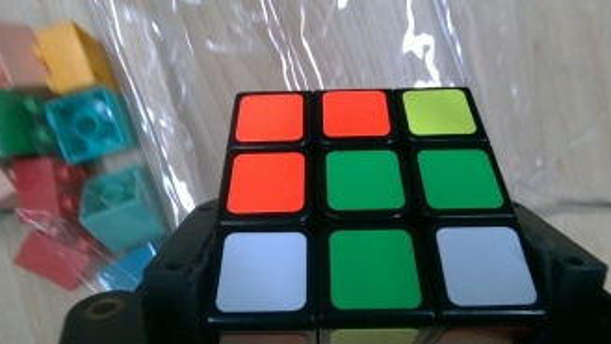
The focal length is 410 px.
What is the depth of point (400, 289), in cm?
7.0
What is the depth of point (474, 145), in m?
0.088
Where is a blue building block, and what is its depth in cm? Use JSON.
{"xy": [88, 114], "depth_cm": 20.7}
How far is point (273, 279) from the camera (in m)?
0.072
